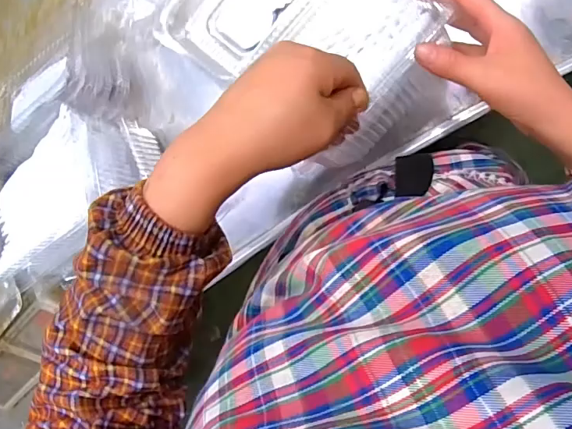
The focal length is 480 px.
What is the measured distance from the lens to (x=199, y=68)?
19.35 inches

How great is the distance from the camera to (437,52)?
0.304m

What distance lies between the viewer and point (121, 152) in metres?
0.455

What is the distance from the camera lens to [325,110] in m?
0.279

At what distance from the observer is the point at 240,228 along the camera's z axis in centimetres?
51.6

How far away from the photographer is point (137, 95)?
0.525 metres

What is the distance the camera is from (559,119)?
27.7cm

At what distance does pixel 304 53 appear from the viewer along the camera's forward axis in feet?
0.903
